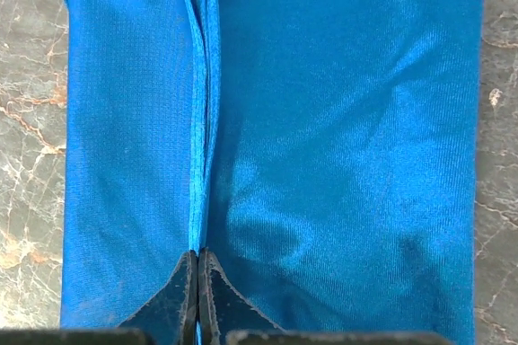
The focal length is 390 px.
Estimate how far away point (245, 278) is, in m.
0.152
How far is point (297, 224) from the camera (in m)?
0.146
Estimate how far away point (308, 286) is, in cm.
14.5
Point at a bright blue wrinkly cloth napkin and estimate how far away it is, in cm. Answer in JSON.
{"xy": [273, 143], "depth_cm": 15.1}
